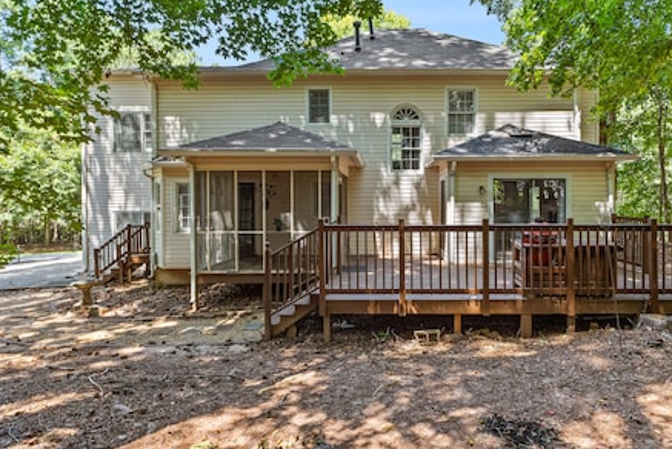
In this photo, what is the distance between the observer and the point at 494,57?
10.6m

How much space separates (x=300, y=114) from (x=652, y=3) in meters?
8.05

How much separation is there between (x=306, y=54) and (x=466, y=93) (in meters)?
5.66

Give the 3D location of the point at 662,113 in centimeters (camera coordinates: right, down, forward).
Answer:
(1276, -435, 1443)

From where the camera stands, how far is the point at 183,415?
4128 millimetres

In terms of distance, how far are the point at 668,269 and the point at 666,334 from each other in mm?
4828

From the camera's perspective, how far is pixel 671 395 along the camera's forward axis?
3.52 metres

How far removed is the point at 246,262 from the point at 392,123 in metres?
5.19

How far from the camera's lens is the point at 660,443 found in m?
2.87

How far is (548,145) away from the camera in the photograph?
8.81 meters

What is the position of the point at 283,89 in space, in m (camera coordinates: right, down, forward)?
(-1.35, -3.67, 11.18)

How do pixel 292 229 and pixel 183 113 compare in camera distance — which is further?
pixel 183 113

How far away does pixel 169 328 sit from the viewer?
7921 mm

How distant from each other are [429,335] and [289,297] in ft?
7.94

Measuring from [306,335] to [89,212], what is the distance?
9.33 meters

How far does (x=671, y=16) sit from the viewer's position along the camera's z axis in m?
5.25

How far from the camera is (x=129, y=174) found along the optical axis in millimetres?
12698

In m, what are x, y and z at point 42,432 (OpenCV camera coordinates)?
(-2.51, 1.80, 3.96)

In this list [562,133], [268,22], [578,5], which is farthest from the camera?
[562,133]

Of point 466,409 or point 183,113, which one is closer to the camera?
point 466,409

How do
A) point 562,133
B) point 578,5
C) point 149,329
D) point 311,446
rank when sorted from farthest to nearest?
point 562,133
point 149,329
point 578,5
point 311,446

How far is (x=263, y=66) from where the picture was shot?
11.0 m
